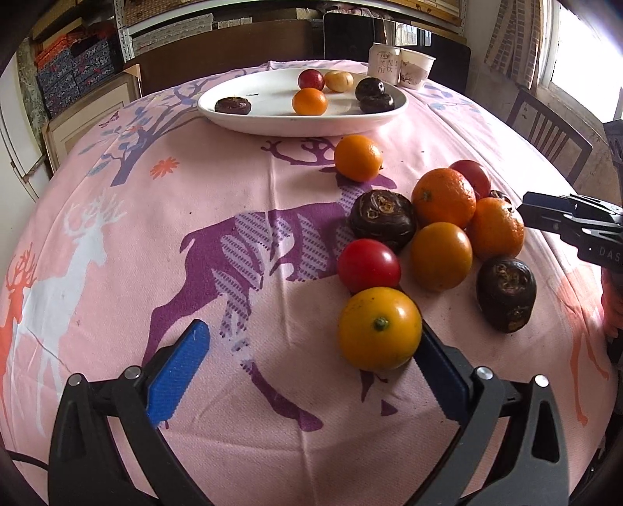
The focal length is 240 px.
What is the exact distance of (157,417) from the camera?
0.177ft

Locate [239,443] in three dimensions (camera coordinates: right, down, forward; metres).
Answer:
(-0.031, 0.083, 0.079)

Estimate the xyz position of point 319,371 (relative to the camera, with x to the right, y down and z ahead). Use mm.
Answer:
(5, 53, 101)

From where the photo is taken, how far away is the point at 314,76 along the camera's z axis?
0.27 meters

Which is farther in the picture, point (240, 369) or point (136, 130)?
point (136, 130)

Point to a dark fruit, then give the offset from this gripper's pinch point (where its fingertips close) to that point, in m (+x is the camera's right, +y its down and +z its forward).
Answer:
(500,194), offset (0.159, -0.086, 0.016)

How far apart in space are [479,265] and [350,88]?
30.3cm

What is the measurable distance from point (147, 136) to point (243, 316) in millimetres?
296

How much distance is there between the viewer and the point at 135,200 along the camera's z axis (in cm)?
16.6

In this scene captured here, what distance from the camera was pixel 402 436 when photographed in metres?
0.08

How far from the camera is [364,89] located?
247 millimetres

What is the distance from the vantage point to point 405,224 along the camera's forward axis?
129 mm

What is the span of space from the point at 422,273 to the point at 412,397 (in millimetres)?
64

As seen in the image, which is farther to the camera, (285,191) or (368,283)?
(285,191)

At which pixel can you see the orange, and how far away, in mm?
(497, 228), 115 mm

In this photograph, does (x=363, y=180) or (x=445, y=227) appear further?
(x=363, y=180)

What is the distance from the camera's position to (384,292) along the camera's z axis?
0.09 meters

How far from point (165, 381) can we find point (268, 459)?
5.6 centimetres

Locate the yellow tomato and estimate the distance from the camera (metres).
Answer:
(379, 329), 0.084 metres

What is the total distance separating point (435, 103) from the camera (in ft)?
1.03
